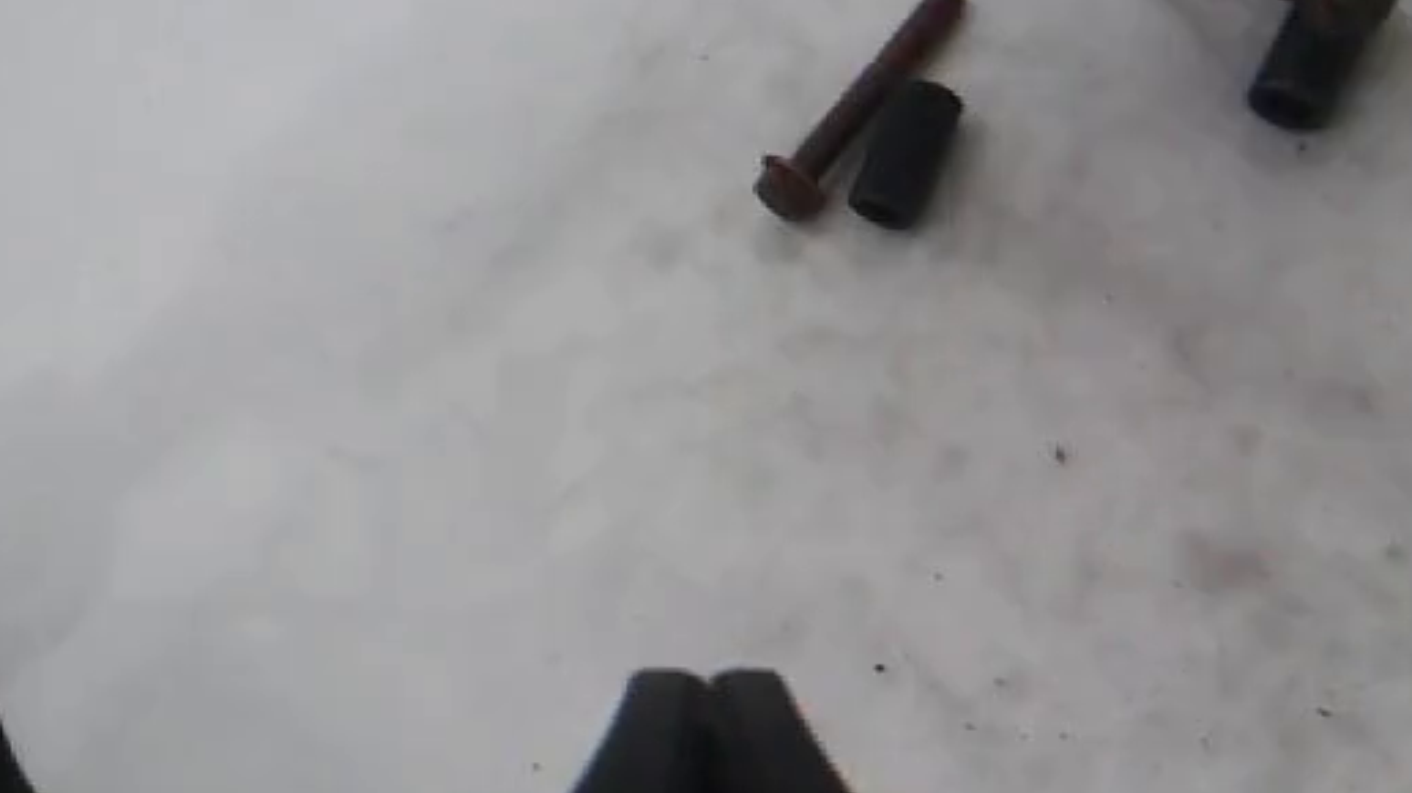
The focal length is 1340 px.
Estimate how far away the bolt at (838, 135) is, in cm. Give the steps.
True size ≈ 7.0 cm
Edges: (768, 207), (961, 13)
Size in pixels = √((961 − 768)² + (207 − 13)²) = 274 px
Depth = focal length × true size ÷ size in pixels = 1340 × 7.0 ÷ 274 = 34.2 cm
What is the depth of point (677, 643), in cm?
31.8
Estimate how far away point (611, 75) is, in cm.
38.9
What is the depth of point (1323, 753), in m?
0.254
